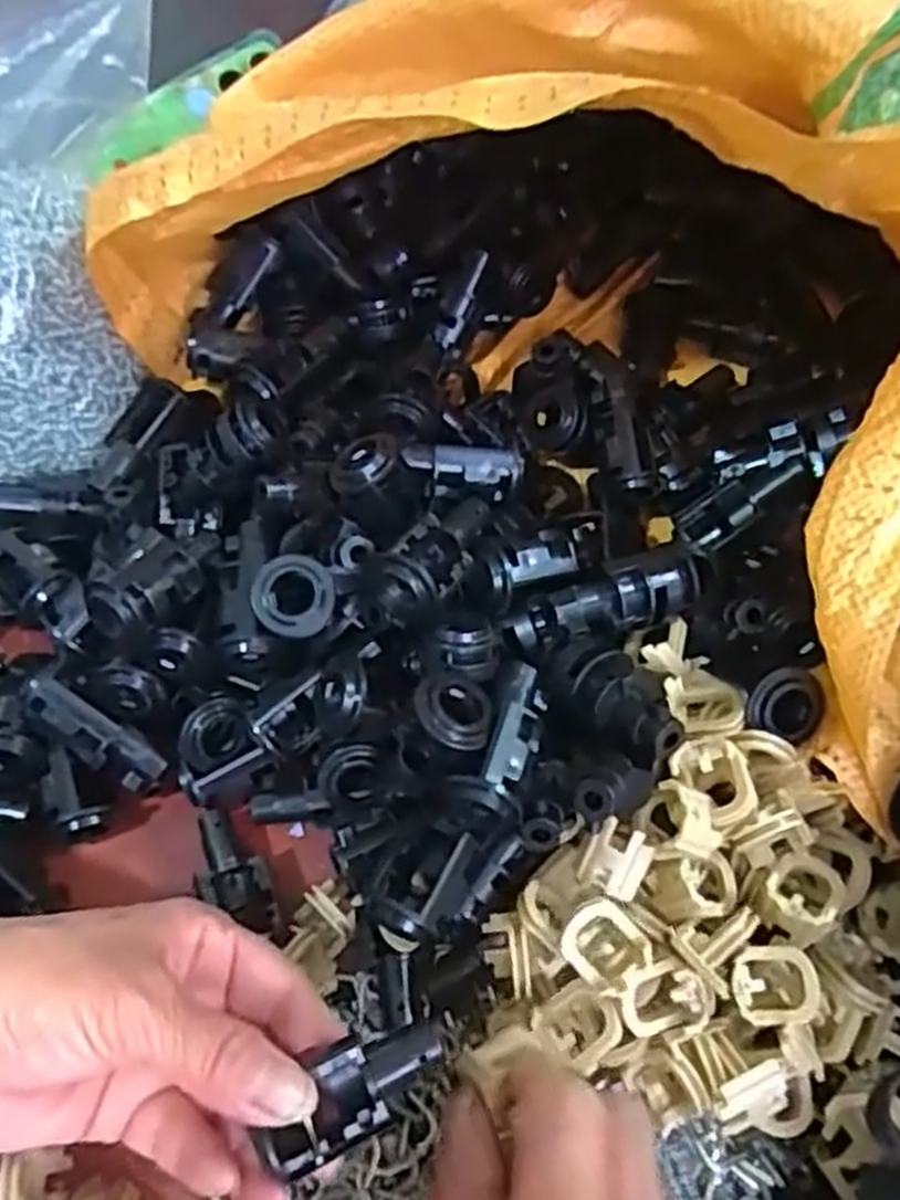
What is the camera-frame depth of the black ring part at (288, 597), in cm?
29.5
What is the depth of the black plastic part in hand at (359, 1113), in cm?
24.3
